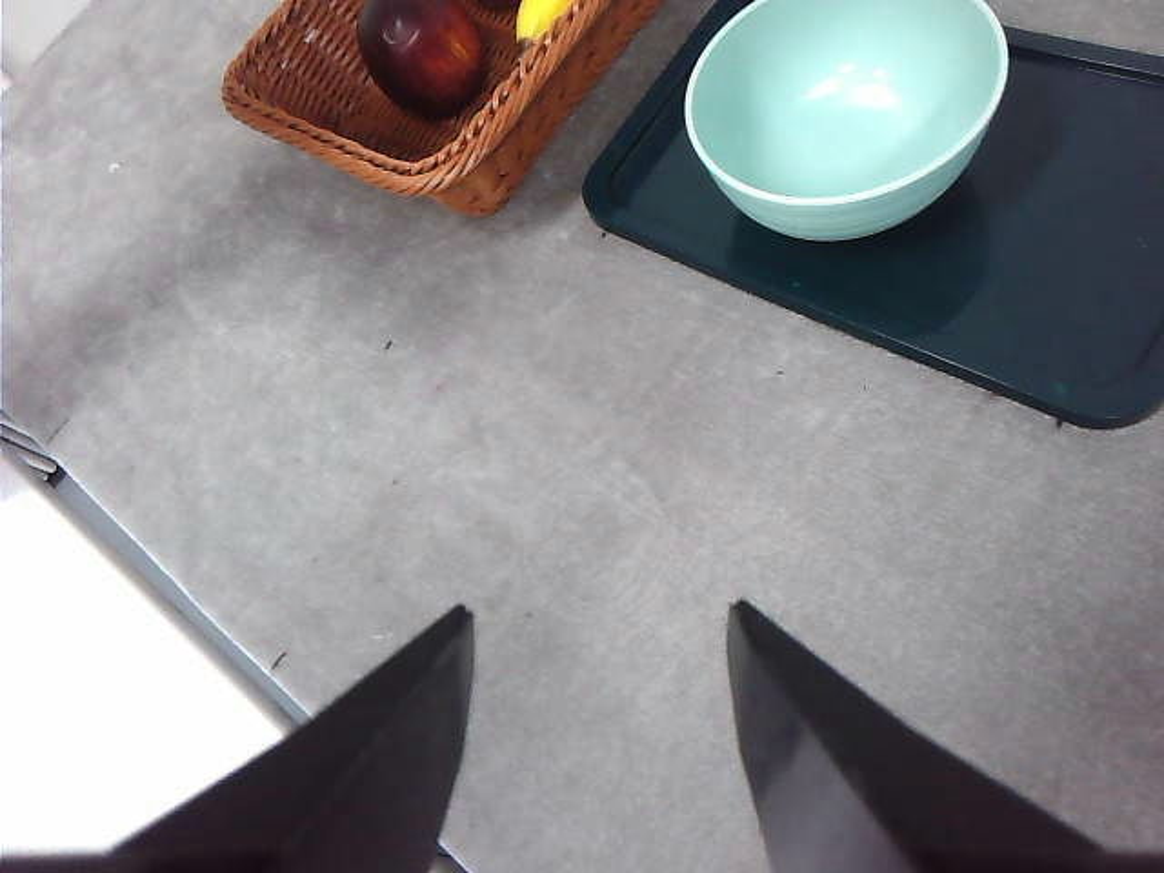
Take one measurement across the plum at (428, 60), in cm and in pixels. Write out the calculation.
Actual size ~ 6.4 cm
Edge pixels: (364, 60), (486, 60)
Apparent size = 486 - 364 = 122 px
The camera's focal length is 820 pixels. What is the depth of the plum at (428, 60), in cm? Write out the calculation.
Depth = focal length * actual size / apparent size = 820 * 6.4 / 122 = 43.0 cm
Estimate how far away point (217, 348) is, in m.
0.455
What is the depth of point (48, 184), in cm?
58.0
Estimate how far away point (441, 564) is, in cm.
35.3
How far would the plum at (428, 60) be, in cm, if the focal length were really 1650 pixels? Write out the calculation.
Depth = focal length * actual size / apparent size = 1650 * 6.4 / 122 = 86.6 cm
